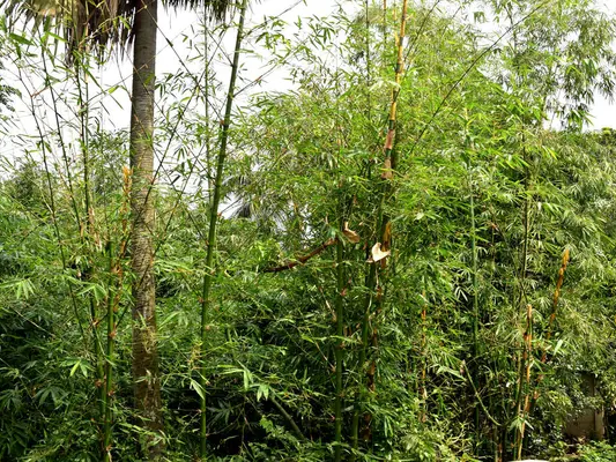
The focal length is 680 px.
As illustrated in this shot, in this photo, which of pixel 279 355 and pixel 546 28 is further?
pixel 546 28

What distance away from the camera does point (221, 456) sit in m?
3.51

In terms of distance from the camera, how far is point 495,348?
4.03 metres

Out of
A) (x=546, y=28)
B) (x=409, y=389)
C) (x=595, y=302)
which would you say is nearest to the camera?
(x=409, y=389)

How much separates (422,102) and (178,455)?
183cm

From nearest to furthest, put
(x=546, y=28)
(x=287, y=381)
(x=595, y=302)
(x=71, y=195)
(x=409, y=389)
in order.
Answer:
1. (x=71, y=195)
2. (x=287, y=381)
3. (x=409, y=389)
4. (x=546, y=28)
5. (x=595, y=302)

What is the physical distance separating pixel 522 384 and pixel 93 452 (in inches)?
91.7

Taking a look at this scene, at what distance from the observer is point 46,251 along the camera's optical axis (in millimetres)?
2880

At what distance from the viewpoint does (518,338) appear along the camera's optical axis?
3843 millimetres

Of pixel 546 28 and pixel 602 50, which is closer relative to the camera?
pixel 546 28

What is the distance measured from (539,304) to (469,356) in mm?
670

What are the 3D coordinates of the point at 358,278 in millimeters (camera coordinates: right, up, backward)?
(231, -218, -3107)

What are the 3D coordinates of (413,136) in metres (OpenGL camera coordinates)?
(0.44, 0.40, -2.89)

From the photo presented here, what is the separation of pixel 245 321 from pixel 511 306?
1.60 meters

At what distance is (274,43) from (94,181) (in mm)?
926

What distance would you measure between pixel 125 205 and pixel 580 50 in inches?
118

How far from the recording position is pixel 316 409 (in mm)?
3625

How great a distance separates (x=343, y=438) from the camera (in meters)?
3.25

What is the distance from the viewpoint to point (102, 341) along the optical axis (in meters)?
2.85

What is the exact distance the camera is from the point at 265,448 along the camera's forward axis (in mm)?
3260

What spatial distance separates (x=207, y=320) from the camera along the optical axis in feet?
8.77

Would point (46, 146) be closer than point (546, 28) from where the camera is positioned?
Yes

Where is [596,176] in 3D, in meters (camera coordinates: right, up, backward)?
(2.23, 0.42, -5.30)
